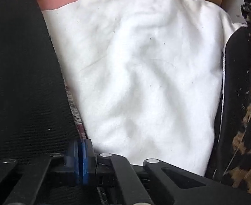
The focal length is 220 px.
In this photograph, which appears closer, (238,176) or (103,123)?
(238,176)

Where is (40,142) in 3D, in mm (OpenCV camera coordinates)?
(-56, 28, 137)

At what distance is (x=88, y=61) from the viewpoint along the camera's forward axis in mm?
206

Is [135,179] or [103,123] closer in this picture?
[135,179]

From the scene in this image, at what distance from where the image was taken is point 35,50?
0.180 metres

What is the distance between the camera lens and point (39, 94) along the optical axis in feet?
0.541

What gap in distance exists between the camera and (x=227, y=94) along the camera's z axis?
18.1cm

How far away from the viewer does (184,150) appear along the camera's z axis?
0.165m

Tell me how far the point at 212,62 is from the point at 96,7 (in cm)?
15.0

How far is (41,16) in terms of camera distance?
0.645ft

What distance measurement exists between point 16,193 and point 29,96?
0.384 ft

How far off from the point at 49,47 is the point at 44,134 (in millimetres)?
83

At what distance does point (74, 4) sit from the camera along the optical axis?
251mm

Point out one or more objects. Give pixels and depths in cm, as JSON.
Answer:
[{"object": "patterned garment", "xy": [75, 112], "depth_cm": 17.4}]

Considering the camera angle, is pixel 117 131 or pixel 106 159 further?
pixel 117 131

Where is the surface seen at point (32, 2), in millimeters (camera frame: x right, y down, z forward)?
(-97, -110, 204)

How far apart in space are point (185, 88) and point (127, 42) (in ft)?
0.252

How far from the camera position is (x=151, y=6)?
0.811 ft
